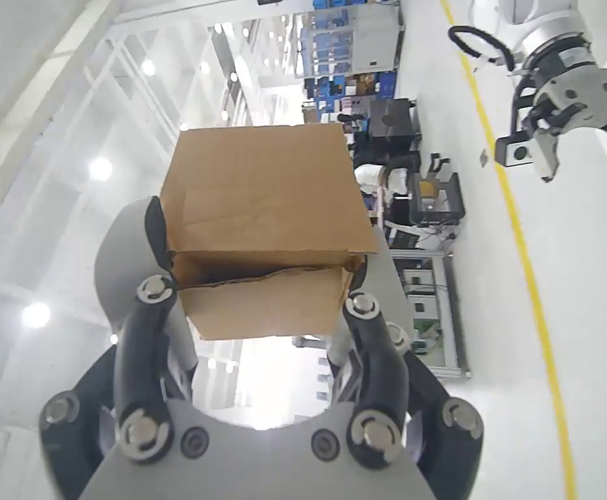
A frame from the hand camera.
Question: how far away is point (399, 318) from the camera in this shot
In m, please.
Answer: ~0.1 meters

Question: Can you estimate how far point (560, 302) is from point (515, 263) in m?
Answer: ~0.5 meters

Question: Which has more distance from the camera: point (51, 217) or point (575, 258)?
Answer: Point (51, 217)

